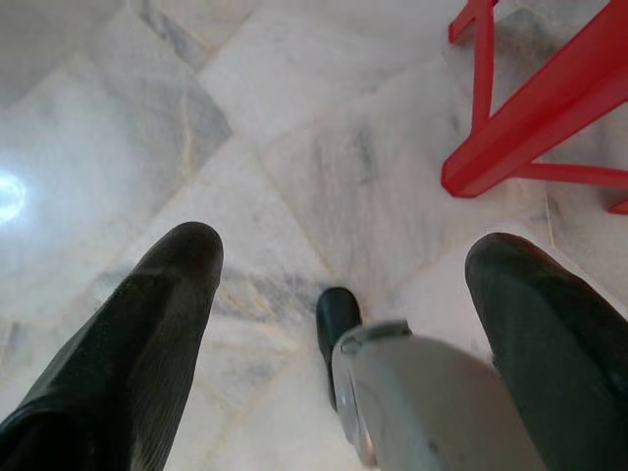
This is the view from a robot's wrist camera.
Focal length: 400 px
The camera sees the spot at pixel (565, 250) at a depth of 67.2cm.
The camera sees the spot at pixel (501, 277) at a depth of 8.6cm.
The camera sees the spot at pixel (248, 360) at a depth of 63.0cm.
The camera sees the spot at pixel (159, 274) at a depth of 7.4cm.
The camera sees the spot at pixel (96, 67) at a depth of 70.5cm.
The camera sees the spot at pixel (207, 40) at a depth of 71.5cm.
